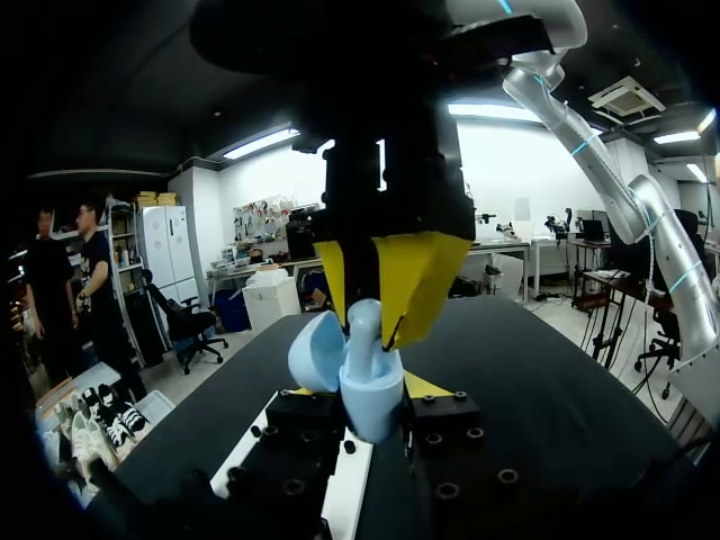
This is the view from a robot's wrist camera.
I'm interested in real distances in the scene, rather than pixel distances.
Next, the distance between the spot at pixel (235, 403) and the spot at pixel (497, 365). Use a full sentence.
As the crow flies, the spot at pixel (235, 403) to the spot at pixel (497, 365) is 0.42 m.
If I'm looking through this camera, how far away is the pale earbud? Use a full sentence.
The picture puts the pale earbud at a depth of 0.09 m.
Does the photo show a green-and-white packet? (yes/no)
No
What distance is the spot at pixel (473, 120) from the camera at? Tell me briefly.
The spot at pixel (473, 120) sits 2.54 m from the camera.
